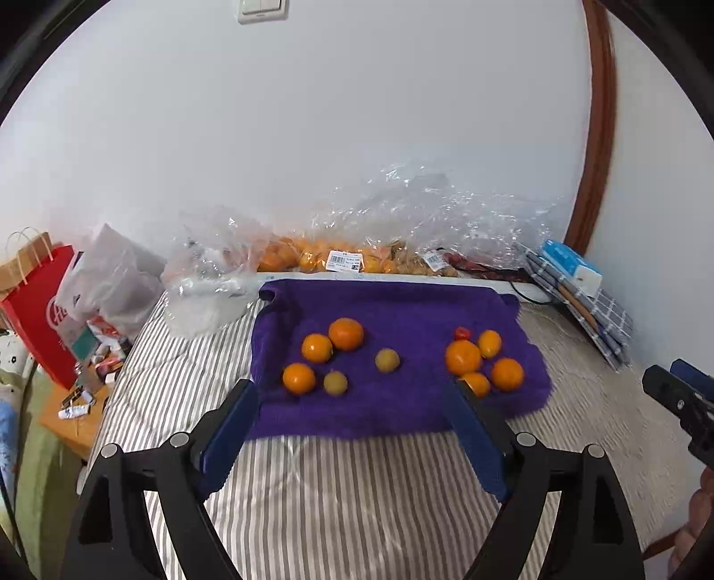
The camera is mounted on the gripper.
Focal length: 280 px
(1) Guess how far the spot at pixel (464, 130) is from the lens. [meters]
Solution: It's 0.423 m away.
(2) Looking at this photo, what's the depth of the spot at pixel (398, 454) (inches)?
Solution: 9.2 in or so.
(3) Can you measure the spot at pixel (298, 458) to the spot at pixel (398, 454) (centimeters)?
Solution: 9.4 cm or so.
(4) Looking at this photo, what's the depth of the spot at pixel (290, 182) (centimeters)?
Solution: 45.8 cm, roughly.
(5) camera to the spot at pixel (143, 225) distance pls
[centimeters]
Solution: It's roughly 44.7 cm from the lens.
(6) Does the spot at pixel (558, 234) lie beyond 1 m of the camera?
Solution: no
